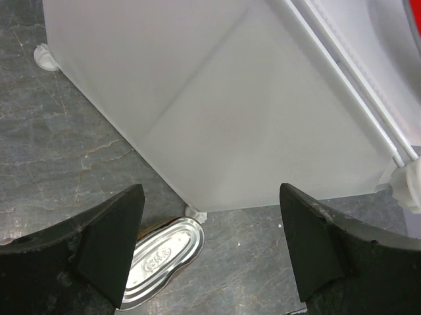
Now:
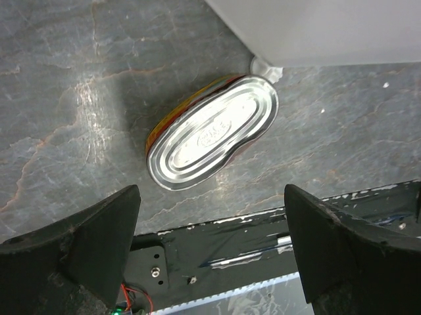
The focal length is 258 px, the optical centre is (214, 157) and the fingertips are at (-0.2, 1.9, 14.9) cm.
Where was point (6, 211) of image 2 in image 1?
out of view
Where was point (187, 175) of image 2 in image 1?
[133, 295]
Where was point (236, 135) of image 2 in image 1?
[174, 261]
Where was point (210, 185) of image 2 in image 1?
[152, 312]
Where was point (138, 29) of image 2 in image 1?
[109, 186]
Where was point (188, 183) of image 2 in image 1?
[134, 303]
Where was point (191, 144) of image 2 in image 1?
[139, 267]
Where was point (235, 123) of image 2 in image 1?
[173, 251]
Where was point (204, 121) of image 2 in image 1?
[151, 249]
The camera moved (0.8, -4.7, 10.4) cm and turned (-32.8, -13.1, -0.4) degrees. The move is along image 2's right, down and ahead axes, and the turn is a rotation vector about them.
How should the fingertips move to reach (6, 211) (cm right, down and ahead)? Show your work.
In image 1: out of view, so can't triangulate
Depth by eye ≈ 25.0 cm
Right of the camera ≈ -20.5 cm
Down from the camera ≈ 5.4 cm
Offset = (right, down, depth) - fingertips = (-20.5, 5.4, 25.0) - (-0.2, 1.9, 14.9) = (-20.3, 3.5, 10.1) cm
Between the fingers? no
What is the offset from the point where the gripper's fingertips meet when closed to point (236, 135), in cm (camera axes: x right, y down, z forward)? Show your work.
In image 1: (174, 261)
Lens distortion: small
With the camera's turn undone = (174, 261) rotated by (32.8, 13.1, 0.4) degrees = (235, 107)
Disparity in y = 107 - 135 = -28 px
Pixels from centre = 107 - 157 = -50 px
Depth = (focal length · move down - pixels from centre · move ahead) / disparity = (258 · (-4.7) - (-50) · 10.4) / (-28) = (-1212.6 - (-520)) / (-28) = -692.6 / (-28) = 24.7 cm
Right of the camera = (x - centre x) · depth / focal length = (236 - 214) · 24.7 / 258 = 2.1 cm
Down from the camera = (y - centre y) · depth / focal length = (135 - 157) · 24.7 / 258 = -2.1 cm
Offset = (right, down, depth) - fingertips = (2.1, -2.1, 24.7) - (-0.2, 1.9, 14.9) = (2.3, -4.0, 9.8) cm
Between the fingers? no
